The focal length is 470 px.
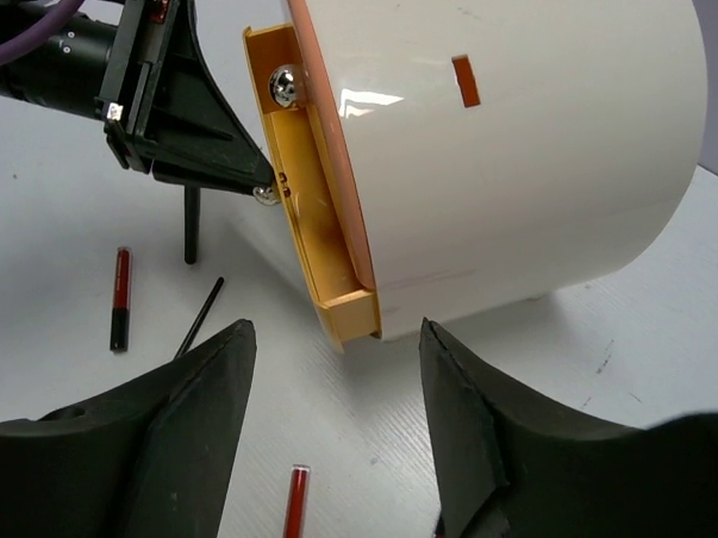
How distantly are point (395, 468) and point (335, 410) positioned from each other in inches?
2.57

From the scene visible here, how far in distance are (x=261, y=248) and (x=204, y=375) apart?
356 mm

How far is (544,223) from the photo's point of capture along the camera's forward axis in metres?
0.23

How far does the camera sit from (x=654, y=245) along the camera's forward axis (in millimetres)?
417

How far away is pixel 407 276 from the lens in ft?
0.76

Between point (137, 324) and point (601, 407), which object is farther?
point (137, 324)

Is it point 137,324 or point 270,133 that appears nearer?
point 270,133

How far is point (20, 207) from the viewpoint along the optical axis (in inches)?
19.41

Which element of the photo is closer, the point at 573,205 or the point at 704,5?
the point at 573,205

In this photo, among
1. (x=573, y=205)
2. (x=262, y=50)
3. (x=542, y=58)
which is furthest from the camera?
(x=262, y=50)

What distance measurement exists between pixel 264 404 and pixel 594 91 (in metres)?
0.32

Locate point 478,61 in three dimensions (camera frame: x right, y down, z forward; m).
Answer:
(0.050, -0.088, 0.198)

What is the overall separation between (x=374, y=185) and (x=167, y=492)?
149mm

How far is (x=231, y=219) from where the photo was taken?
0.47 m

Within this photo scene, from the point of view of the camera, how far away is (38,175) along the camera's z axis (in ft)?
1.68

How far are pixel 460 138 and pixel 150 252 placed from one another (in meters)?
0.36

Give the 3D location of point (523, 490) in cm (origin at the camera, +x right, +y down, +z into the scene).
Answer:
(2.2, 2.9, 6.0)

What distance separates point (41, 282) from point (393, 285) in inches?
15.49

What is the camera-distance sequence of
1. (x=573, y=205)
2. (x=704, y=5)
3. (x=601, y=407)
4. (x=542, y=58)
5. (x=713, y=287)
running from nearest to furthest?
(x=542, y=58), (x=573, y=205), (x=601, y=407), (x=713, y=287), (x=704, y=5)

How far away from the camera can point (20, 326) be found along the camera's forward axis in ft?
1.41

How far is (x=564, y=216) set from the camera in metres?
0.23

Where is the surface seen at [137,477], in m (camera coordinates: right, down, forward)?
(-0.034, 0.032, 0.069)

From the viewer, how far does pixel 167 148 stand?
0.27 meters
